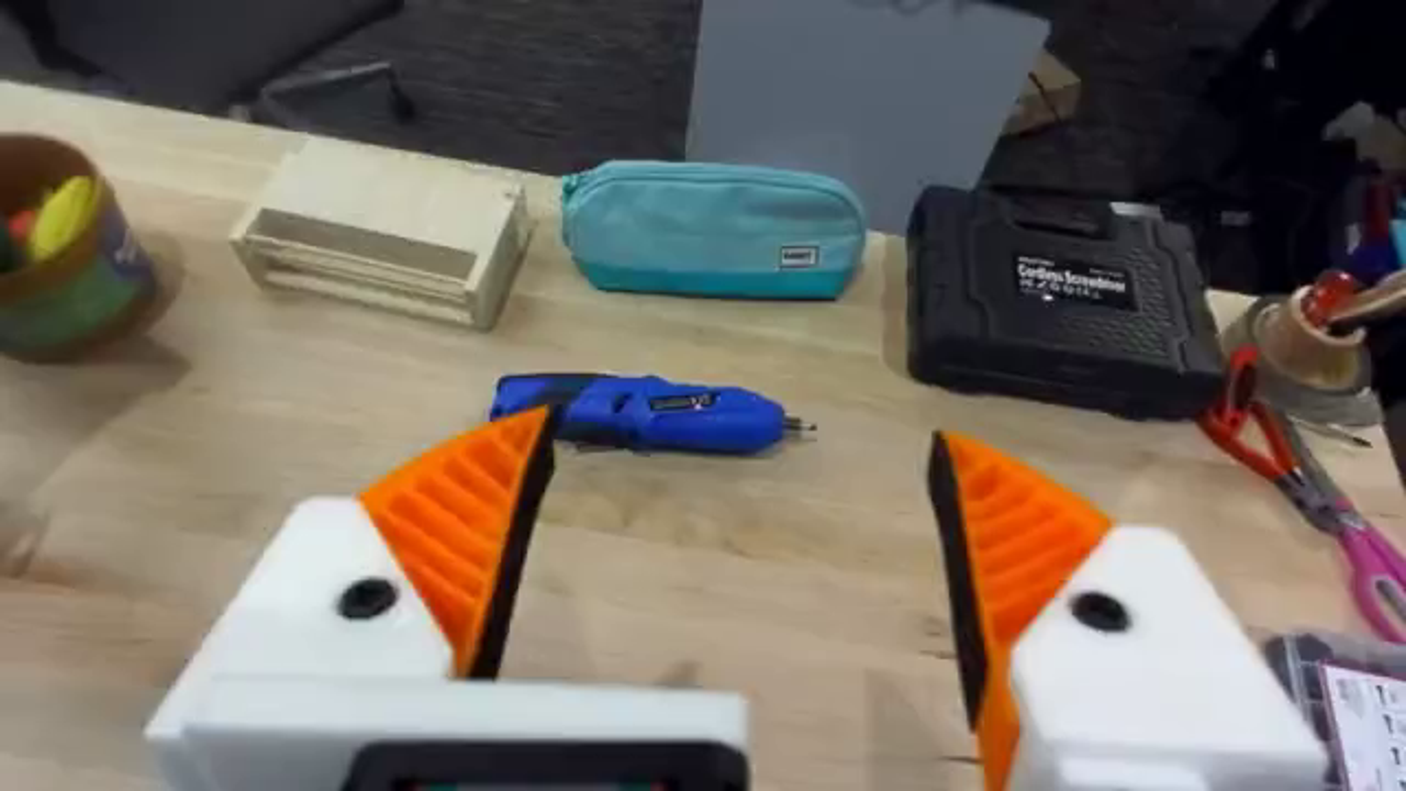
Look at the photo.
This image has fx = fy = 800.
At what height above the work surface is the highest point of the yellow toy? About 9.9cm
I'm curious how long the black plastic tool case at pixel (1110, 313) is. About 22.3cm
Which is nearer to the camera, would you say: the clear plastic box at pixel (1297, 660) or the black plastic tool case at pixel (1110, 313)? The clear plastic box
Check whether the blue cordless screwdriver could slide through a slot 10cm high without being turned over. Yes
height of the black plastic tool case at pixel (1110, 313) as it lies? About 6.5cm
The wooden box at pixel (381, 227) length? About 19.6cm
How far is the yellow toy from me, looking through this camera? About 53.6cm
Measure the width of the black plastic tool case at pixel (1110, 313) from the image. About 15.1cm
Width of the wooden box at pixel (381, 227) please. About 12.6cm
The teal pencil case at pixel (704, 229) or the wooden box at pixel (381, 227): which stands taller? The teal pencil case
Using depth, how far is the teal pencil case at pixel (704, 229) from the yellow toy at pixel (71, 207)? About 42.9cm
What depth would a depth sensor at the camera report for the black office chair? About 139.1cm
